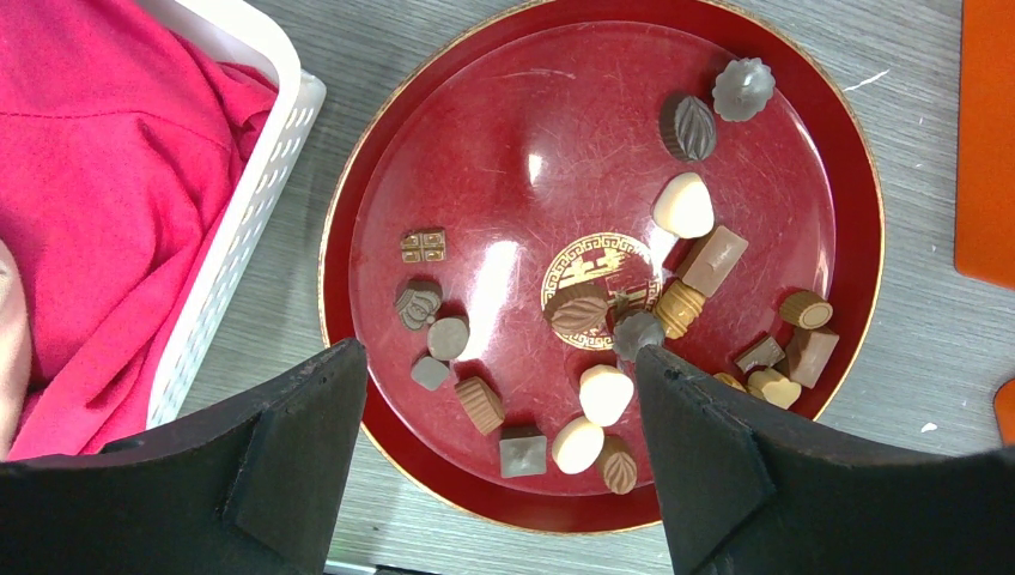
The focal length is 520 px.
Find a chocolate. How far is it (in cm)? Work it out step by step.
Pixel: (706, 266)
Edge pixels: (692, 287), (731, 231)
Size in pixels = √((731 − 692)² + (287 − 231)²) = 68 px
Physical size ≈ 3.6 cm
Depth = focal length × physical size ÷ size in pixels = 520 × 3.6 ÷ 68 = 27.5 cm
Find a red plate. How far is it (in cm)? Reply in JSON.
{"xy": [512, 155], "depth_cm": 26.8}
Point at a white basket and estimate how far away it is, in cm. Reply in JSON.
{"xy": [230, 29], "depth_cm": 16.8}
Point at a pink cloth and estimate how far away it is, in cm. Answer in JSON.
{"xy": [132, 120], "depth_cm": 18.6}
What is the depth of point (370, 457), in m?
0.321
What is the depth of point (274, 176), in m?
0.224
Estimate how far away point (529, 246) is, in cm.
28.4
